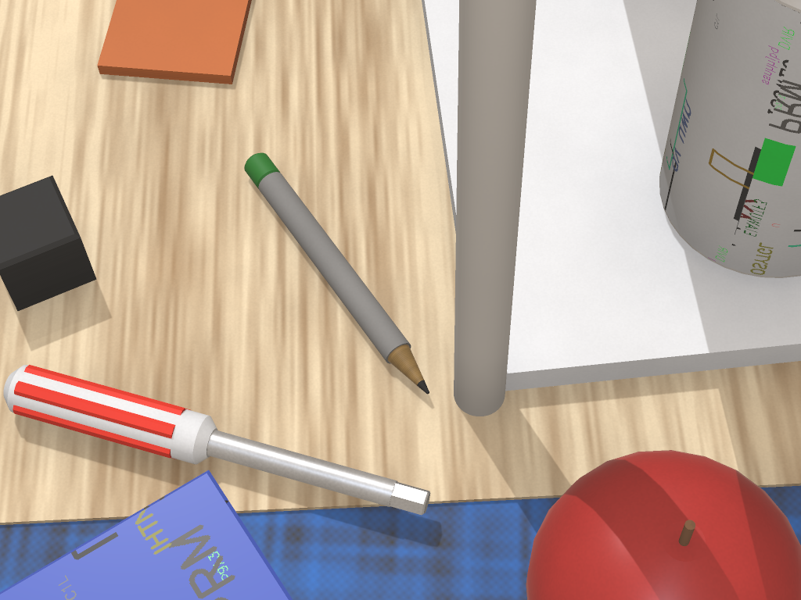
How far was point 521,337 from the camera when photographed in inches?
17.25

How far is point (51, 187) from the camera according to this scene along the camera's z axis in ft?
1.485

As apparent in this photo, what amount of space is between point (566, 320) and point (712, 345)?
0.144 feet

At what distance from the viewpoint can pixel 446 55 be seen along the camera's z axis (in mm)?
496

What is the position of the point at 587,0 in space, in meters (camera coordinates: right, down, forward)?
(0.066, -0.105, 0.508)

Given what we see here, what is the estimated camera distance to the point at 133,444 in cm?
42.4

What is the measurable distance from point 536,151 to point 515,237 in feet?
0.390

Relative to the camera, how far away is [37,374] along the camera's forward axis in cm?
43.1

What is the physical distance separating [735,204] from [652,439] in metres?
0.074

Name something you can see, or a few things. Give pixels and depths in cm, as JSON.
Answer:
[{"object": "screwdriver", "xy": [184, 434], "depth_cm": 42.0}]

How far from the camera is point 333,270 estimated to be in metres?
0.455

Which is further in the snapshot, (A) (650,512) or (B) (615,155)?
(B) (615,155)

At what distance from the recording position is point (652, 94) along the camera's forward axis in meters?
0.485

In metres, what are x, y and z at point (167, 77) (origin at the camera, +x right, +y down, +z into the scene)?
(-0.082, -0.078, 0.508)

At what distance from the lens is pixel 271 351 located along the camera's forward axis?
1.478ft

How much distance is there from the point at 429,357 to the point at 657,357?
0.069 meters

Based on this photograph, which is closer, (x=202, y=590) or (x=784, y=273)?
(x=202, y=590)

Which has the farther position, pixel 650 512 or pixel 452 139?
pixel 452 139
